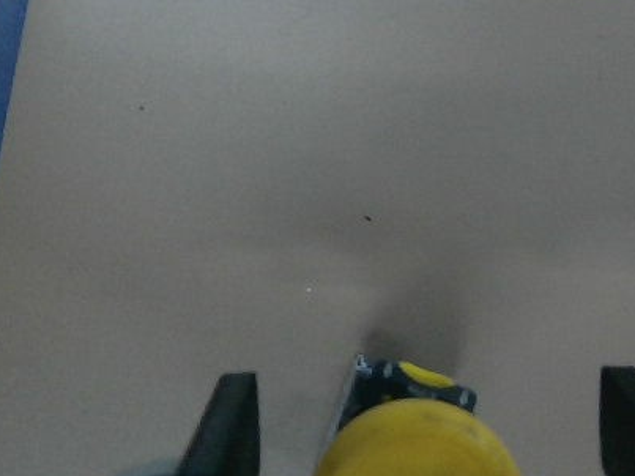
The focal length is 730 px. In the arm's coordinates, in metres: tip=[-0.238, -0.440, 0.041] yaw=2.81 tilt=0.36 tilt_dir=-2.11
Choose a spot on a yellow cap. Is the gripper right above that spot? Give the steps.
Yellow cap: pixel (416, 457)
Spot straight below the gripper: (417, 400)
Gap right in the image ~ -0.002 m
Gap up in the image ~ -0.011 m
Image right, in the arm's axes = (cos(yaw), sin(yaw)) = (cos(2.81), sin(2.81)) = (-0.946, 0.326)
Image up, in the arm's axes = (-sin(yaw), cos(yaw)) = (-0.326, -0.946)
Move = gap right * image right + gap up * image up = -0.002 * (-0.946, 0.326) + (-0.011) * (-0.326, -0.946) = (0.005, 0.010) m
Target = tip + move = (-0.238, -0.440) + (0.005, 0.010) = (-0.233, -0.430) m
Distance to move = sqrt(0.005**2 + 0.010**2) = 0.011 m
Lined up (within 0.02 m)? 0.011 < 0.02, so yes
